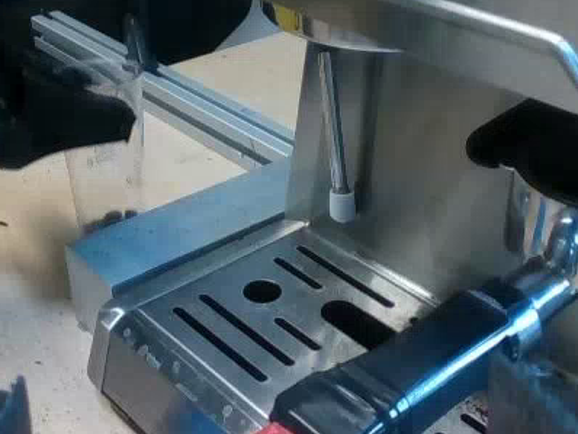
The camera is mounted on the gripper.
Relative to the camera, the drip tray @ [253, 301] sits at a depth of 17 inches.
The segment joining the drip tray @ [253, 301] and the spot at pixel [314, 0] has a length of 8 inches.
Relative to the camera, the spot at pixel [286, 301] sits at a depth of 17 inches.
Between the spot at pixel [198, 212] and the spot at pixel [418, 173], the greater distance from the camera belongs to the spot at pixel [198, 212].
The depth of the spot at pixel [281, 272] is 17 inches.
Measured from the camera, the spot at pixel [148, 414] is 16 inches away.
